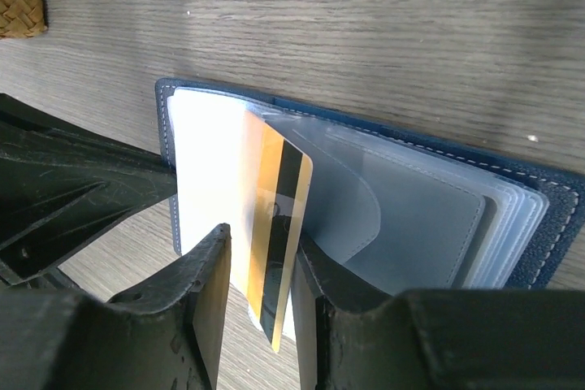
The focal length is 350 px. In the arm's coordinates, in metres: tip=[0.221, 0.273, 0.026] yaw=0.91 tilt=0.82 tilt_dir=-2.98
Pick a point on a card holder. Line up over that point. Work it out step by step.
Card holder: pixel (569, 190)
Where the gripper would land: (258, 236)
Error right in the image: about 0.095 m
Error up in the image: about 0.037 m
Image right, in the arm's axes = (cos(yaw), sin(yaw)) = (cos(0.91), sin(0.91)) = (0.614, 0.790)
Image up, in the arm's axes = (-sin(yaw), cos(yaw)) = (-0.790, 0.614)
Move = error right * image right + error up * image up = 0.095 * (0.614, 0.790) + 0.037 * (-0.790, 0.614) = (0.029, 0.098) m
Target = tip + move = (0.221, 0.273) + (0.029, 0.098) = (0.250, 0.371) m
Distance to move = sqrt(0.029^2 + 0.098^2) = 0.102 m
Lined up already (within 0.02 m)? 0.102 >= 0.02, so no
